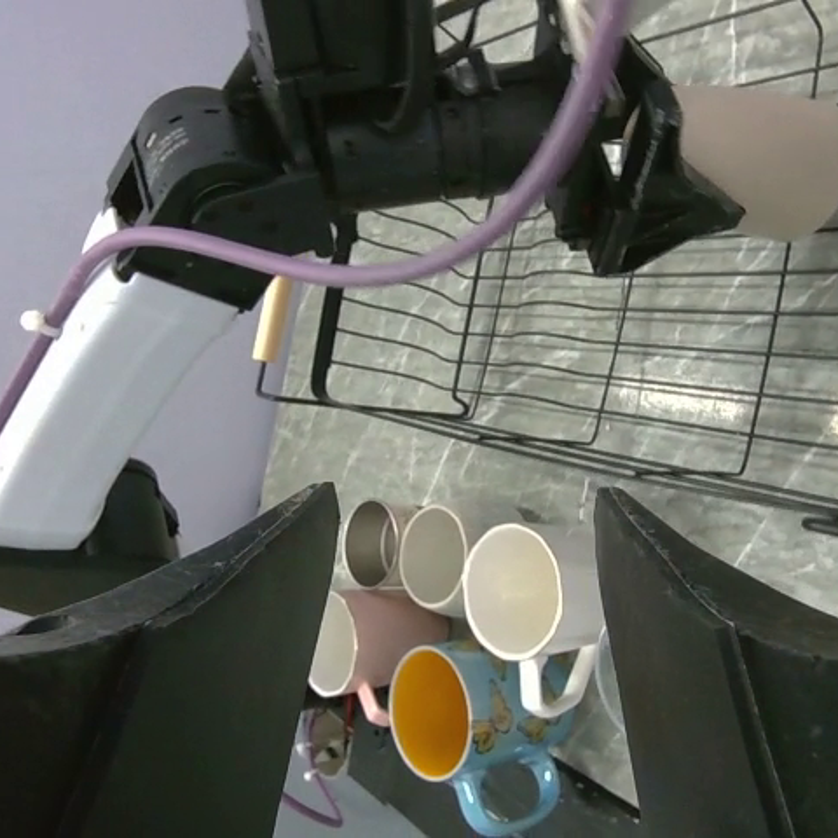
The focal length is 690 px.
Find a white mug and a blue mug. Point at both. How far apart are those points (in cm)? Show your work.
White mug: pixel (533, 594), depth ~ 46.1 cm
Blue mug: pixel (447, 714), depth ~ 49.9 cm
Offset across the image ~ 11.5 cm
Depth offset = 49.9 - 46.1 = 3.8 cm
Total distance = sqrt(offset across the image**2 + depth offset**2) = sqrt(11.5**2 + 3.8**2) = 12.1 cm
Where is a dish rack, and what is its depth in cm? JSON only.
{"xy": [723, 370], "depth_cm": 47.3}
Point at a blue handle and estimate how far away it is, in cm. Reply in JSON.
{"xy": [536, 763], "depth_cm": 49.4}
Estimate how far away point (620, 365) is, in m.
0.535
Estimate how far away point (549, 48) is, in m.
0.299
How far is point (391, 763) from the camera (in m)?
0.640
